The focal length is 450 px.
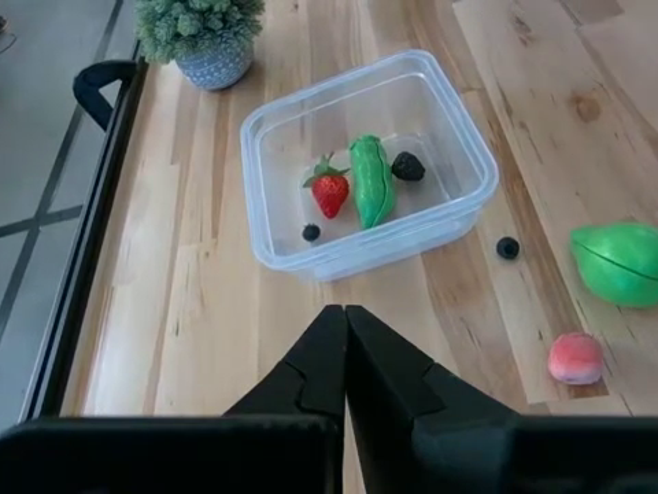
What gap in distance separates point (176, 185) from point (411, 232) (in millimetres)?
279

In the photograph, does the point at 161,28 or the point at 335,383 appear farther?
the point at 161,28

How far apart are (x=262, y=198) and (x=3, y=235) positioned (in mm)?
2398

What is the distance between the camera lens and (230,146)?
469 mm

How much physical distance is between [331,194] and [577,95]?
216mm

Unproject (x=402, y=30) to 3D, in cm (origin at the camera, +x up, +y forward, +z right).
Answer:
(23.4, 48.5, 7.9)

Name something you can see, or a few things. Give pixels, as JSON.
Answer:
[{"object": "clear tupperware", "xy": [369, 157]}]

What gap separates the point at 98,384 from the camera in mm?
359

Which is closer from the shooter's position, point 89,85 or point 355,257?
point 355,257

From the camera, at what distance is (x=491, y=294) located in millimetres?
304

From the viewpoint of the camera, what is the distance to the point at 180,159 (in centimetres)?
48.4

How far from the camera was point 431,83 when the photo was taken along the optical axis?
13.59 inches

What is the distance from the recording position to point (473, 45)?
0.437 meters

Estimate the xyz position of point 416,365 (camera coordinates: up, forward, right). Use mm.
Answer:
(-20, 74, 14)

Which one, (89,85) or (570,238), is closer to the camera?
(570,238)

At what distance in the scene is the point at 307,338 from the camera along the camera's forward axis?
8.5 cm

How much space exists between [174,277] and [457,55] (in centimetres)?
34.3

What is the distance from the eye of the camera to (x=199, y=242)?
0.410m
